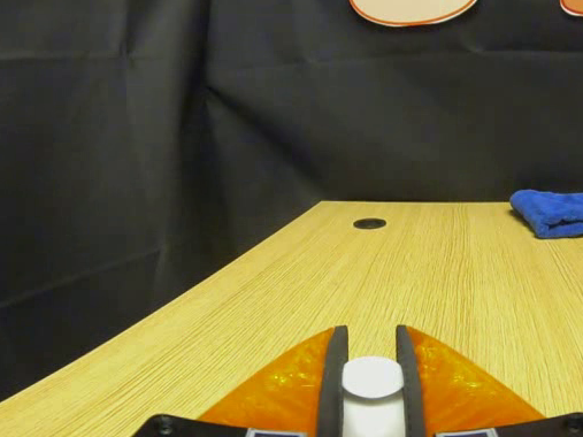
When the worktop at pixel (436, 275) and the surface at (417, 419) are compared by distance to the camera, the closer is the surface at (417, 419).
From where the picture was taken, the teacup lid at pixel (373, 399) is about 10.3 centimetres away.
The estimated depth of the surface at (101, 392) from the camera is 24.6 centimetres.
